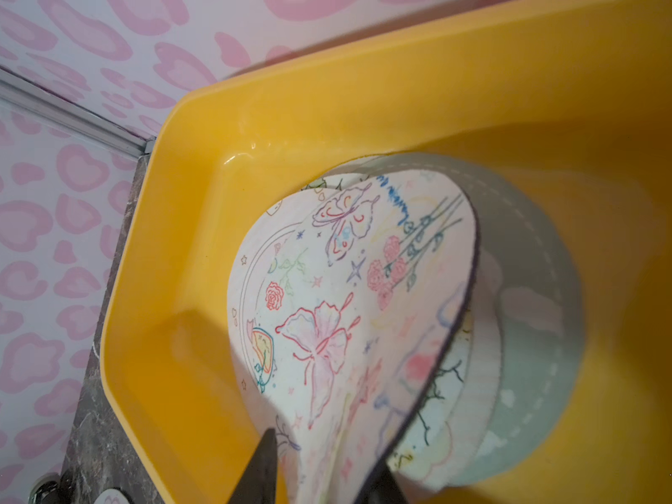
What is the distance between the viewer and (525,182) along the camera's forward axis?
0.154 m

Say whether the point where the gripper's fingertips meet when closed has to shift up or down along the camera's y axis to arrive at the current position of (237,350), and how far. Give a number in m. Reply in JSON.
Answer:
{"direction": "down", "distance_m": 0.027}

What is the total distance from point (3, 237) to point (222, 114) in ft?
1.430

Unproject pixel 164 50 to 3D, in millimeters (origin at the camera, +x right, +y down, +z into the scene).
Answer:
(-165, -180, 257)

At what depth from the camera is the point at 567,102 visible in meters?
0.125

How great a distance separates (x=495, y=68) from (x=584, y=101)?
3.7 centimetres

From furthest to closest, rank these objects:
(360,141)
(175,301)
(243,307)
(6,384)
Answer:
(6,384) > (175,301) > (243,307) > (360,141)

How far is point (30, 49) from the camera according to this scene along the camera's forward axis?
0.960 feet

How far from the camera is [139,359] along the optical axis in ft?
0.819

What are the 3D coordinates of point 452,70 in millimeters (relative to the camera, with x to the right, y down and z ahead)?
(51, -75, 130)

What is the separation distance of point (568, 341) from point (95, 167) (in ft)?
2.110

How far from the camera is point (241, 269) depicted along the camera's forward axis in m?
0.239

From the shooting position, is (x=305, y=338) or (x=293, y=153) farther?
(x=293, y=153)

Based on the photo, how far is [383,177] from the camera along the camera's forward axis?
178 millimetres

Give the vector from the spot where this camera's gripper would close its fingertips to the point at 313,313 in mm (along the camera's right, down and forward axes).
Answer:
(-12, -15, 85)

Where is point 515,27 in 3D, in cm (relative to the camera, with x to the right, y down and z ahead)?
(6.3, -7.4, 10.6)

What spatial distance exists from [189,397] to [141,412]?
0.123 ft

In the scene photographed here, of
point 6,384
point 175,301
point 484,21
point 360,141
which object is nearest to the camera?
point 484,21

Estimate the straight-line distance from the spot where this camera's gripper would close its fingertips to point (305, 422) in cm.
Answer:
8.3

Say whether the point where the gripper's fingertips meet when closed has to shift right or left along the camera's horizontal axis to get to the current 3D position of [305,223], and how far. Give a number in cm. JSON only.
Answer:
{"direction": "left", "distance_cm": 1.9}

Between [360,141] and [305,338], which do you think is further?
[360,141]

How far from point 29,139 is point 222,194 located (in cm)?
37.5

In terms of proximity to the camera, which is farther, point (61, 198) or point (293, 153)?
point (61, 198)

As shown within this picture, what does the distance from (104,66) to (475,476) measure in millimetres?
469

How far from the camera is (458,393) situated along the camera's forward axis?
0.463 feet

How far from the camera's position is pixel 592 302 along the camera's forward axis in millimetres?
133

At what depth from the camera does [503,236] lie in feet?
0.495
